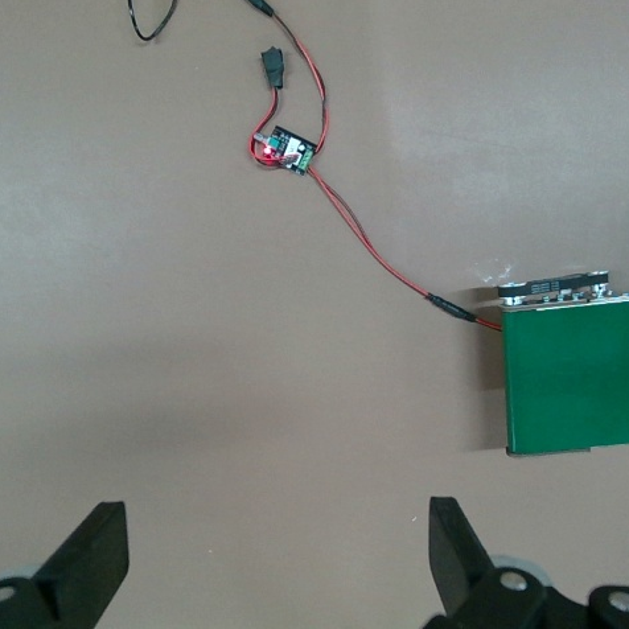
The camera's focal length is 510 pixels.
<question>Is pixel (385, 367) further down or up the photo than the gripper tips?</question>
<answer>Pixel (385, 367) is further up in the photo.</answer>
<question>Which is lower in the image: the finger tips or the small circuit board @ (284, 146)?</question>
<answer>In the image, the finger tips appear lower than the small circuit board @ (284, 146).</answer>
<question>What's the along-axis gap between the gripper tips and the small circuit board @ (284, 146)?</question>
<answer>Around 39.3 centimeters forward.</answer>
